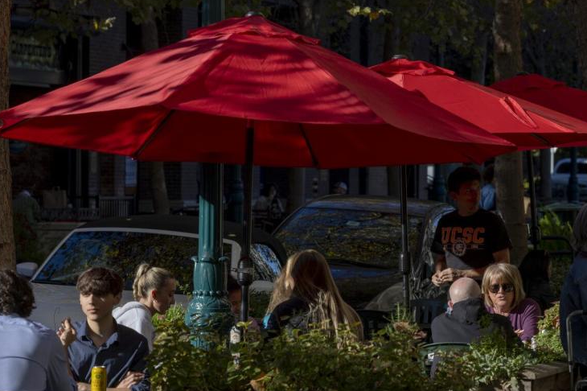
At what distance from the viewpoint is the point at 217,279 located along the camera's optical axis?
40.3ft

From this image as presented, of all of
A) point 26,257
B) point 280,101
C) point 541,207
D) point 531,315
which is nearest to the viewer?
point 280,101

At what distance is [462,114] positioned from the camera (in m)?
15.3

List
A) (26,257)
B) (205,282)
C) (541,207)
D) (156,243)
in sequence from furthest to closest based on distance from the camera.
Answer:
(541,207), (26,257), (156,243), (205,282)

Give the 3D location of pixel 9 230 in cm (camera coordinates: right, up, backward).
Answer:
(-199, -24, -1533)

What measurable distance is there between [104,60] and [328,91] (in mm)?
38159

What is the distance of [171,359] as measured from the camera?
10125mm

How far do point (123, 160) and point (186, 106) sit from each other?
39.7 metres

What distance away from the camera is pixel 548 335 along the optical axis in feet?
45.6

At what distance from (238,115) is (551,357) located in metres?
3.87

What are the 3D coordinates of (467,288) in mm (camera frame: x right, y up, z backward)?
(1082, -577, -13598)

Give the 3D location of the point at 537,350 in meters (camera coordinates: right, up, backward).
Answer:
(1.46, -0.93, -13.12)

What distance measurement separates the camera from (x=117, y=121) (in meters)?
13.0

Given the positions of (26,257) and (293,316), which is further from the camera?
(26,257)

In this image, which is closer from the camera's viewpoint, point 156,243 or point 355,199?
point 156,243

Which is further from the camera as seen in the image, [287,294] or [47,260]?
[47,260]

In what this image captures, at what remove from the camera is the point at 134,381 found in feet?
38.3

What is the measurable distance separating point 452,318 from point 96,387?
3.01 m

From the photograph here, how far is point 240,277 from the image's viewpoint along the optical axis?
475 inches

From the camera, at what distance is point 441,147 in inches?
539

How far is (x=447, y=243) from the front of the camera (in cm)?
1686

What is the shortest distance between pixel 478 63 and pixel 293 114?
1806 inches

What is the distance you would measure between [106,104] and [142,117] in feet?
9.30
